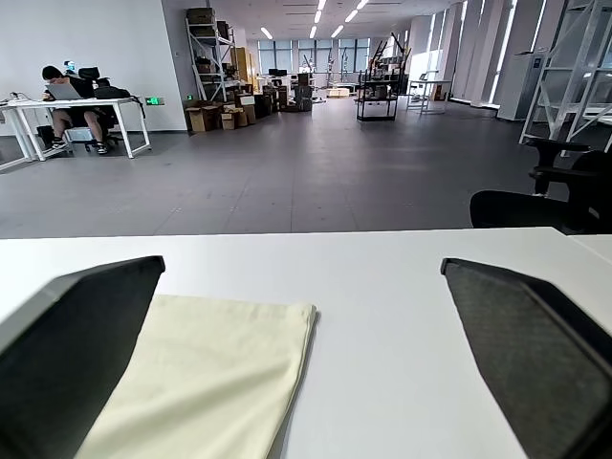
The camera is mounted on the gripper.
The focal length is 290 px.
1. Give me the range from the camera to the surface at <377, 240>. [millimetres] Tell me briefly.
It's about 474 mm away.
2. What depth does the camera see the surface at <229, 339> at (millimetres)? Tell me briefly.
Close to 312 mm.
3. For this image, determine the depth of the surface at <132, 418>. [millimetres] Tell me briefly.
I'd estimate 245 mm.
